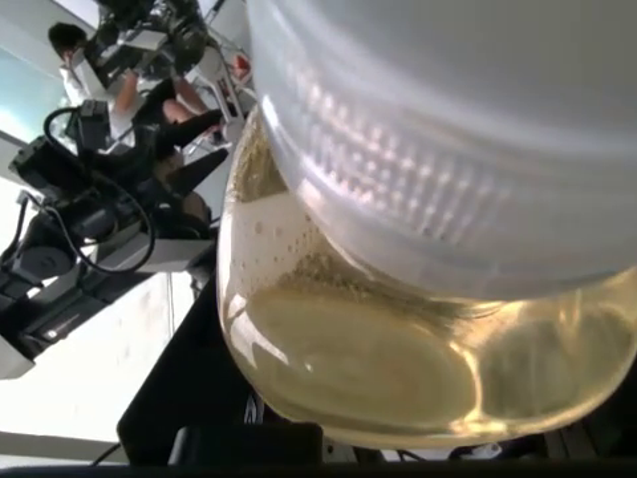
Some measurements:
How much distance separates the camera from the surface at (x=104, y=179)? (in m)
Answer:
Roughly 0.498 m.
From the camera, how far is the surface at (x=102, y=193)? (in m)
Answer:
Roughly 0.504 m.
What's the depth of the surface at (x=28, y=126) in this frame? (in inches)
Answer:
Roughly 142.0 in.
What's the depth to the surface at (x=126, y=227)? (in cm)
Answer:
Roughly 52.5 cm.
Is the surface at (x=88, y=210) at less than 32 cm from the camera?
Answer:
No.
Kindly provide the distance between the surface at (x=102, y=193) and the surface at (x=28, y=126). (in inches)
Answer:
Roughly 150.8 in.
